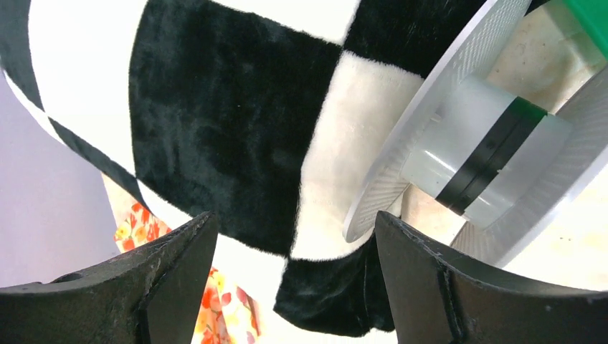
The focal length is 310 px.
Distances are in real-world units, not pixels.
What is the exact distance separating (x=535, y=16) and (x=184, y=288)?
32.3cm

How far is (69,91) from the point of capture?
0.922 ft

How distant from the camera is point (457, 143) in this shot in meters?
0.175

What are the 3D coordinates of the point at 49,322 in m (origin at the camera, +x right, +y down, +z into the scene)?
(-0.042, 0.024, 0.050)

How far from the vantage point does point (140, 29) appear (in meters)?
0.218

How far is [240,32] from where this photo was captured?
18.9 centimetres

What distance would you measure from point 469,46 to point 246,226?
0.595 ft

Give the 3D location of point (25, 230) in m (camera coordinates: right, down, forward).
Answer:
(-0.550, 0.111, 0.604)

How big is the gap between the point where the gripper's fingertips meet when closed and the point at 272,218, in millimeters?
78

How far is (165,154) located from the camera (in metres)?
0.242

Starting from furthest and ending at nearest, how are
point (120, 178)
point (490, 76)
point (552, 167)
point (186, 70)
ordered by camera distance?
point (120, 178)
point (490, 76)
point (186, 70)
point (552, 167)

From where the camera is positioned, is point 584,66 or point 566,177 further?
point 584,66

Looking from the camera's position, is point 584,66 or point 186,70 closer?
point 186,70

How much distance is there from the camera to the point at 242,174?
21.7 centimetres

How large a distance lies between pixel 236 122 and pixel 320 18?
8.2cm

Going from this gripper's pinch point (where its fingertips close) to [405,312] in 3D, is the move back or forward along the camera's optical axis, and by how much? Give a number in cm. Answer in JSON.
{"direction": "back", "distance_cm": 4.1}

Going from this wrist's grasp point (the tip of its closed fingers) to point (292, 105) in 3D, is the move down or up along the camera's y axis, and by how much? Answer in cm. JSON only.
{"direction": "up", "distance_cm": 6.2}

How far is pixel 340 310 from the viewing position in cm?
33.0

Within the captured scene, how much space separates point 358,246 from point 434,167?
4.24 inches

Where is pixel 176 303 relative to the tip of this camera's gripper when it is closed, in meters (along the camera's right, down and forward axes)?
(-0.037, 0.021, -0.050)

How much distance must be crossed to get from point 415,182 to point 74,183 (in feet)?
2.508

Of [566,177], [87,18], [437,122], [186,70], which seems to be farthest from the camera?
[87,18]

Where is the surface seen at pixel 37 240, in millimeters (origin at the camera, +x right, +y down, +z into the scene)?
(-535, 133, 615)

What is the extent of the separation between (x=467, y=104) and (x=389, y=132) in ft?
0.150

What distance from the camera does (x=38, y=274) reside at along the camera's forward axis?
23.72 inches

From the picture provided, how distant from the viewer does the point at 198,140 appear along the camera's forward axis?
0.725ft

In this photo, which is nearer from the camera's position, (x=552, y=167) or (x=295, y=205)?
(x=552, y=167)
